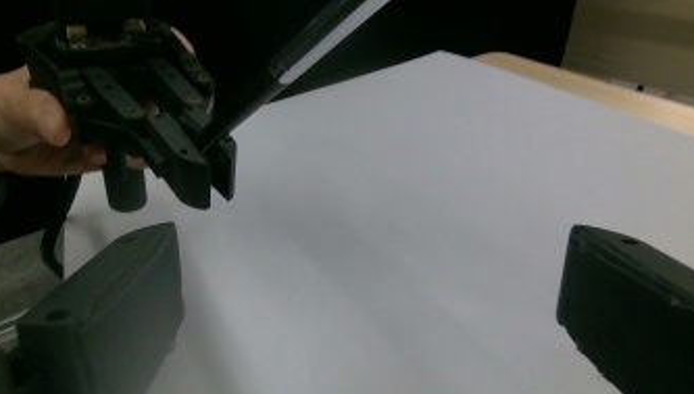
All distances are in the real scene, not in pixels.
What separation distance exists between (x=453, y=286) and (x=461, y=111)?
0.826 ft

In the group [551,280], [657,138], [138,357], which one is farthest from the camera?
[657,138]

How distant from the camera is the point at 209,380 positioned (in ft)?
0.773

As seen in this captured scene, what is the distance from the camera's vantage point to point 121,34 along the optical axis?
22.0cm

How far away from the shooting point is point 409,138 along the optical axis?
0.439 meters

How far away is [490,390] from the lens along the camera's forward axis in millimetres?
217

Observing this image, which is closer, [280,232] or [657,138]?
[280,232]

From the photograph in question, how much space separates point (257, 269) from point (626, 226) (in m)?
0.249

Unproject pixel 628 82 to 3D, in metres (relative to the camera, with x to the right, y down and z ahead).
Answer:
(1.017, -0.414, 1.691)

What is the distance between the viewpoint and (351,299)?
0.275 m

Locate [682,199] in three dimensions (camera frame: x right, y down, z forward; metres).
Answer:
(0.236, 0.002, 0.326)

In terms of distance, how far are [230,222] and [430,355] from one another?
190 mm

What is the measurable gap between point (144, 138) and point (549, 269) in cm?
23.9

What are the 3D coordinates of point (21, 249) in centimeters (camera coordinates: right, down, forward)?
(-112.8, 18.0, 150.7)

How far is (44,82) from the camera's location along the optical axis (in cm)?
20.3

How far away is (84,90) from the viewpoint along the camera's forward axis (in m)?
0.191

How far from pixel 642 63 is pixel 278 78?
5.597ft

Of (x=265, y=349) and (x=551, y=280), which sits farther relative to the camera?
(x=551, y=280)

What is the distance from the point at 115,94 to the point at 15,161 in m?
0.129

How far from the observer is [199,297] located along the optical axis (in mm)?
288

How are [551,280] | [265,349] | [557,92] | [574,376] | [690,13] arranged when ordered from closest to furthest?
[574,376]
[265,349]
[551,280]
[557,92]
[690,13]

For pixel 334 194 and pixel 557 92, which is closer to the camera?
pixel 334 194

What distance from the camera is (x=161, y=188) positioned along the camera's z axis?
40.7 centimetres
